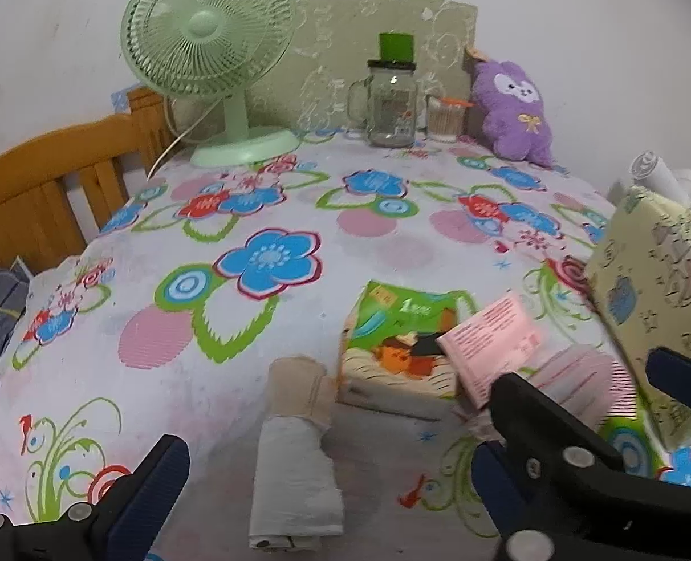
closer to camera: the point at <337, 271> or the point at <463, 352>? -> Pretty sure it's the point at <463, 352>.
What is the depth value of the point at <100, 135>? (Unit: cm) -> Its depth is about 51.3cm.
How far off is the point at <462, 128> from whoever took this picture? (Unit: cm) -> 62.4cm.
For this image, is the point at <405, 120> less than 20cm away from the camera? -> No
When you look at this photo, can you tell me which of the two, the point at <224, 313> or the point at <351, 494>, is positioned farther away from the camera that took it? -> The point at <224, 313> is the farther one.
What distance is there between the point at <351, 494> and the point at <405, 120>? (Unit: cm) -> Somewhere around 49.3cm.
